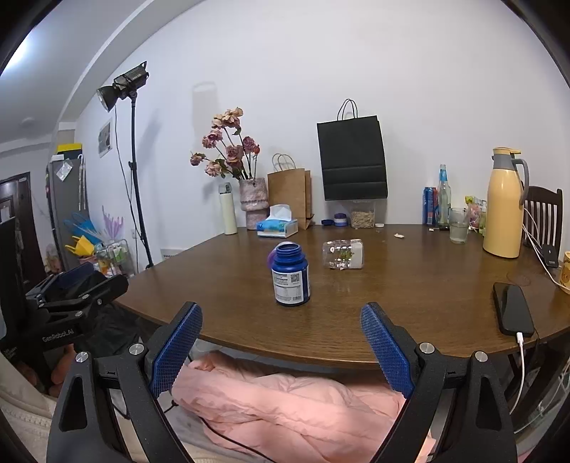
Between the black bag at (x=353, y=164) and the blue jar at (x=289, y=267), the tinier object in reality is the blue jar.
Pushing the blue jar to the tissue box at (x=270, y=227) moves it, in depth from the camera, farther
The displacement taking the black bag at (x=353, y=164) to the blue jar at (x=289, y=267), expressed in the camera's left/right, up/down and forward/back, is 26 centimetres to the left, 34 centimetres down and 42 centimetres back.
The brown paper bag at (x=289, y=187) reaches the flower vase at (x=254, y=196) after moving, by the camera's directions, 16 centimetres to the left, 4 centimetres down and 3 centimetres forward.
